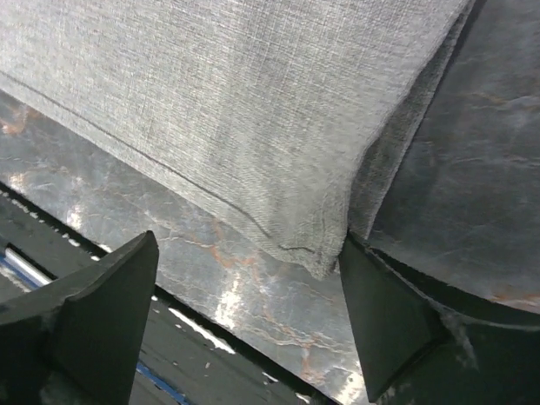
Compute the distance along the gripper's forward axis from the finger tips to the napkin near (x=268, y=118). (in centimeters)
4.2 cm
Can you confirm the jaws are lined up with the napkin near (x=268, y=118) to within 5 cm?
yep
